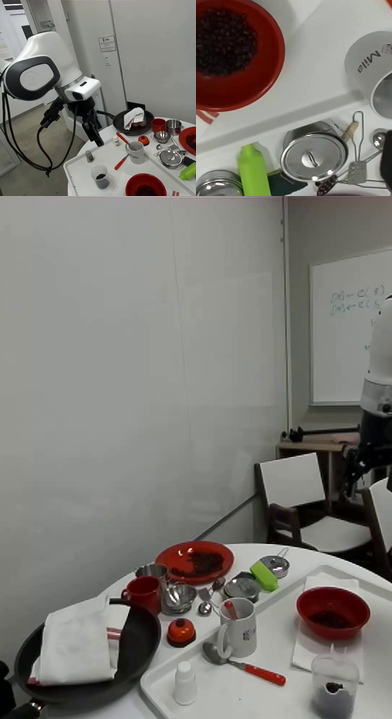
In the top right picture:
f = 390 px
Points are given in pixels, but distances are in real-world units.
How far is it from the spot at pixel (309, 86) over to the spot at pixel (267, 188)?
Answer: Around 18.3cm, point to point.
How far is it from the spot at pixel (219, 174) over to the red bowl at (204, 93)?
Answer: Around 19.4cm, point to point.
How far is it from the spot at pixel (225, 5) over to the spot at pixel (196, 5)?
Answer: Around 4.4cm, point to point.
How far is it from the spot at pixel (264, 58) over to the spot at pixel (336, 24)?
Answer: Around 10.9cm, point to point.
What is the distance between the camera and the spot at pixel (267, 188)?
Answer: That's 65.1cm.
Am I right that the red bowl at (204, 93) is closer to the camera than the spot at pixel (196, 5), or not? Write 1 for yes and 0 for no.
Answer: 0
